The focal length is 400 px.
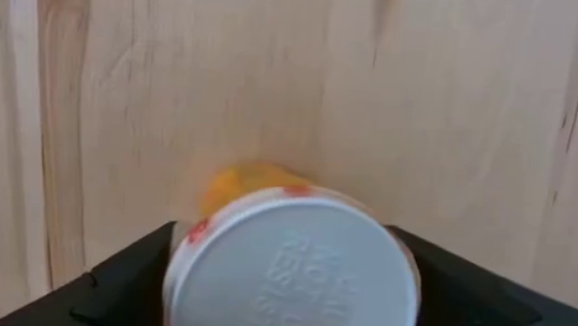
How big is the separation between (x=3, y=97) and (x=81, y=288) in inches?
3.33

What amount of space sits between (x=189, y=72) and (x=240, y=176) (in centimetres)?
3.7

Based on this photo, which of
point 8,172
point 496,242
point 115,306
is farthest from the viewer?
point 496,242

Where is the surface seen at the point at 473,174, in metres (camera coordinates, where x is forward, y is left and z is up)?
(0.153, -0.067, -0.004)

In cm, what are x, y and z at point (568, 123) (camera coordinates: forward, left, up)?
(15.8, -10.3, 1.4)

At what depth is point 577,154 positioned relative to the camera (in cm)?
16.1

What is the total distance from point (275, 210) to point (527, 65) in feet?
0.41

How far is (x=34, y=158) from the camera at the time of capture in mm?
119

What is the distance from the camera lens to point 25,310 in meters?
0.06

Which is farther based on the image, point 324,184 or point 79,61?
point 324,184

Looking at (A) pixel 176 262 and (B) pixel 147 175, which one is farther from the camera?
(B) pixel 147 175

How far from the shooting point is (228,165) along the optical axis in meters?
0.13

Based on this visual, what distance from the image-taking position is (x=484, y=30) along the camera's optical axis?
146 millimetres

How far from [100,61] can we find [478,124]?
130 mm

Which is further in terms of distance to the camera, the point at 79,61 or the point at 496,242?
the point at 496,242

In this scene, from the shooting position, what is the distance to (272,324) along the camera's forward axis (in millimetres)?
72

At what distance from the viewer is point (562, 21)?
0.496ft

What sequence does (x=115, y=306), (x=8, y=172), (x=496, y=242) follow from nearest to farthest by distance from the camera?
(x=115, y=306), (x=8, y=172), (x=496, y=242)

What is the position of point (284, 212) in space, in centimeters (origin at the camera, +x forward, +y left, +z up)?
(6.9, 0.1, -0.9)

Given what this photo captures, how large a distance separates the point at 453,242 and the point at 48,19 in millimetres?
158

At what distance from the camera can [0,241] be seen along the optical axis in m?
0.12

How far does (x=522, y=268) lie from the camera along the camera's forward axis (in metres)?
0.16
